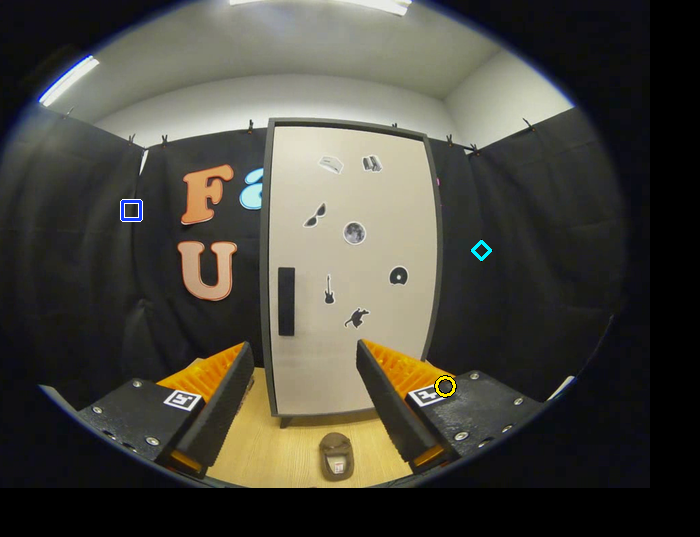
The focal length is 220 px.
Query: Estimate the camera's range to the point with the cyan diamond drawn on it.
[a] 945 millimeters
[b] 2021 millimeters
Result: [a]
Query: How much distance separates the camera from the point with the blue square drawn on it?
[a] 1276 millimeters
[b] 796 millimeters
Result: [b]
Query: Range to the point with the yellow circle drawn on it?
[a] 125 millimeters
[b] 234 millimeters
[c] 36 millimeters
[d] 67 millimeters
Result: [d]
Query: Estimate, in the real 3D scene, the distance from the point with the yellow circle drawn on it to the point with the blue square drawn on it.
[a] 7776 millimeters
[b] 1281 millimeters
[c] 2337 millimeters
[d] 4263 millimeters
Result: [b]
